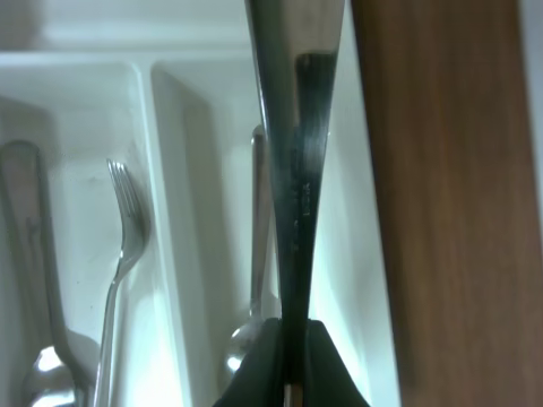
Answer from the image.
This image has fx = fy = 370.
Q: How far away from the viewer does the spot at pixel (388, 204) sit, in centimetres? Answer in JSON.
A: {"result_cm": 26.9}
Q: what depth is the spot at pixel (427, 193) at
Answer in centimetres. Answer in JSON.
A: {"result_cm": 27.5}
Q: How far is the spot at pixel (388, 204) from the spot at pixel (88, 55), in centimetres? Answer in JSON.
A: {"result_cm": 21.0}
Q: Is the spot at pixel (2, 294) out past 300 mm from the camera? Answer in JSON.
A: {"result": false}
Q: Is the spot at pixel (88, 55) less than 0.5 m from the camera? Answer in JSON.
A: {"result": true}
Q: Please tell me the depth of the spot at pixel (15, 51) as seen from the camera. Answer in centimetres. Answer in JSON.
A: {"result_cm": 22.5}
